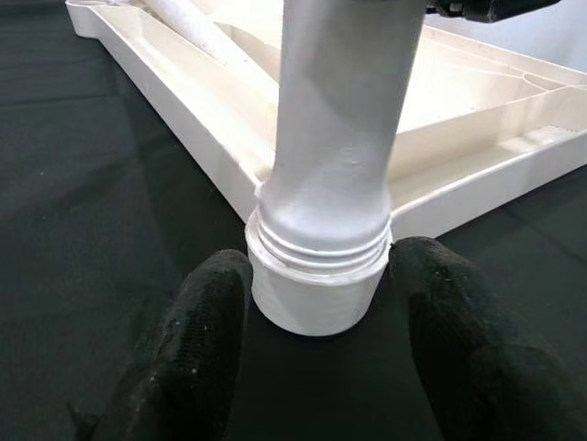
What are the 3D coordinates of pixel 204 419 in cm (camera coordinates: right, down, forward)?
(-1.6, 3.4, 6.3)

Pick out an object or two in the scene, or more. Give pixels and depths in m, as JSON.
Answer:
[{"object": "leg", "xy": [322, 242], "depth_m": 0.130}, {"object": "round corner socket", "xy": [316, 289], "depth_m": 0.138}]

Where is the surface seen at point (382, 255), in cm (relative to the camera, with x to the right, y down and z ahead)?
(3.3, 1.4, 14.3)

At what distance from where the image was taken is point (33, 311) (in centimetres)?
17.1

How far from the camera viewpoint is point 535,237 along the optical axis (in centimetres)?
23.0

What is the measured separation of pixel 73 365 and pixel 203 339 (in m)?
0.122

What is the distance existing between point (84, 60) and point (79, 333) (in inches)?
14.16

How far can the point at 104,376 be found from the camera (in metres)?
0.149

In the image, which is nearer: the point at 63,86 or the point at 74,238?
the point at 74,238

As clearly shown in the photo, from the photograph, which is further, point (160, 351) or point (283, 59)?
point (283, 59)

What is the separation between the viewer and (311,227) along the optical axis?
0.129 m

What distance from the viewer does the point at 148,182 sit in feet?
0.805

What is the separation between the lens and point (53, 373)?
5.89 inches

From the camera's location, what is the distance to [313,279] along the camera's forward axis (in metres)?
0.135

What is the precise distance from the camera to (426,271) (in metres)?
0.079

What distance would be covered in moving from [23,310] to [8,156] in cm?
14.9

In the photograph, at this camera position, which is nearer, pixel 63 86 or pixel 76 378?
pixel 76 378

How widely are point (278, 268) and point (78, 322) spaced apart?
0.102 m
